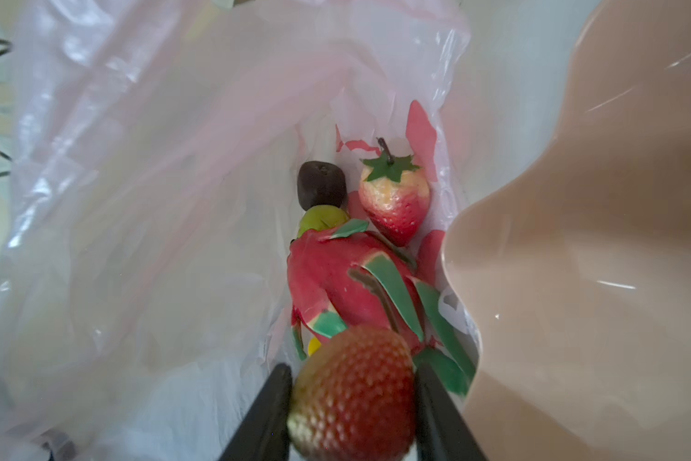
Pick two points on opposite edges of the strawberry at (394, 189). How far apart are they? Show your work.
True span: about 5.2 cm
Edges: (371, 221), (413, 164)
Span in pixels = sqrt((413 - 371)^2 + (221 - 164)^2) = 71 px
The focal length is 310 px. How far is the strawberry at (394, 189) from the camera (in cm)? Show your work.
Distance from the camera = focal length * true span / span in pixels = 310 * 5.2 / 71 = 22.7 cm
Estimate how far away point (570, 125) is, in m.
0.107
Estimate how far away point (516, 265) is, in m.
0.135
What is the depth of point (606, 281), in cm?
12.6
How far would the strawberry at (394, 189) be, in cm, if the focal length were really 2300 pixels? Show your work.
Distance from the camera = focal length * true span / span in pixels = 2300 * 5.2 / 71 = 168.5 cm
